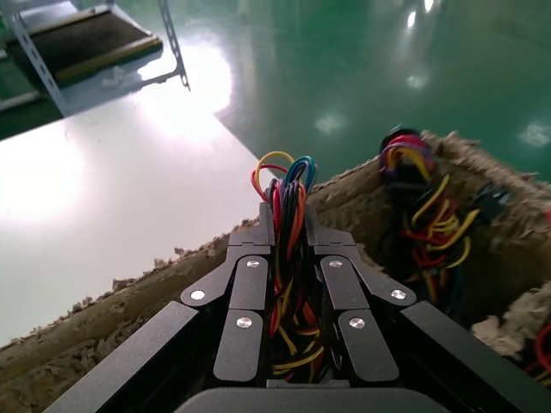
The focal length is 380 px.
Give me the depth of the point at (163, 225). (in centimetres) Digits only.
56.4

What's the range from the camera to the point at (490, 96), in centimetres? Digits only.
193.0

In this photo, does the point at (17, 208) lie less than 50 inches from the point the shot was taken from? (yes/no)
Yes

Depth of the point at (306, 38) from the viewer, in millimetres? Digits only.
2482

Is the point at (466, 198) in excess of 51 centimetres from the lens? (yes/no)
No

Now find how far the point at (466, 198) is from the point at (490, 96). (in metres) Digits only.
2.044

